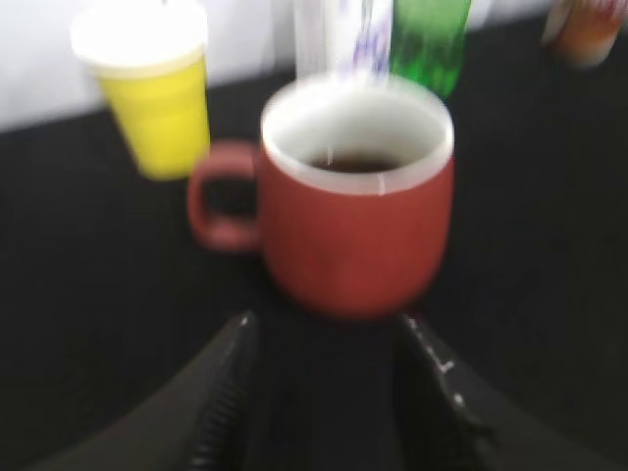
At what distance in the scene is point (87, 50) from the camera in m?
0.260

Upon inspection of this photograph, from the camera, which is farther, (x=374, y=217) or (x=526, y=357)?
(x=526, y=357)

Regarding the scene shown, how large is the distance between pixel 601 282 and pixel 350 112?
0.477 feet

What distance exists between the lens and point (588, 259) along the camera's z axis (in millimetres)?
246

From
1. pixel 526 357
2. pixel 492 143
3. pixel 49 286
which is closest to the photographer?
pixel 526 357

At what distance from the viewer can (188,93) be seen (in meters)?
0.272

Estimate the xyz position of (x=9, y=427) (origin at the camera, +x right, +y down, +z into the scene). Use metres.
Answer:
(-0.119, 0.081, 0.190)

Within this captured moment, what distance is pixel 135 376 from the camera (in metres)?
0.205

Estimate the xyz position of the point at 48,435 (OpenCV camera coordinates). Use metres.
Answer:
(-0.102, 0.083, 0.188)

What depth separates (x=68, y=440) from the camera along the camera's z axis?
0.186 meters

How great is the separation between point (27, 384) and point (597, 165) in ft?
1.071

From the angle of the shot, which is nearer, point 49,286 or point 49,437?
point 49,437

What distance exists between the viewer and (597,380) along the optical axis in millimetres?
199

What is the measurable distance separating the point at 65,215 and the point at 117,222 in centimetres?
3.2

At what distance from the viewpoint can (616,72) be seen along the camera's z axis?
388 millimetres

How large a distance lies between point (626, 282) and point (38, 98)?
378 mm

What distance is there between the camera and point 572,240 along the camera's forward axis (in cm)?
25.5
